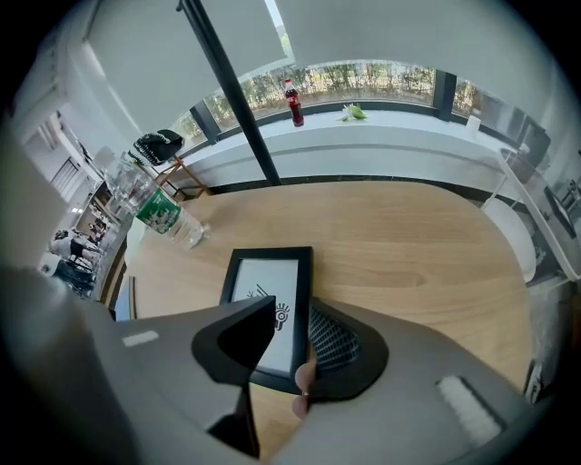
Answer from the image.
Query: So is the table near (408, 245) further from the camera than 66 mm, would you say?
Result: Yes.
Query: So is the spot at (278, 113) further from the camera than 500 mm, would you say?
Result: Yes.
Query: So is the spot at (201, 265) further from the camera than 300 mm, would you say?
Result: No.
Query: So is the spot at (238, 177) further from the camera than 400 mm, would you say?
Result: Yes.
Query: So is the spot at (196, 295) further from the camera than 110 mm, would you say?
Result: Yes.
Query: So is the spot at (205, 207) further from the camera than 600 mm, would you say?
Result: No.
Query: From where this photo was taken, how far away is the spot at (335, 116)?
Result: Around 593 mm.
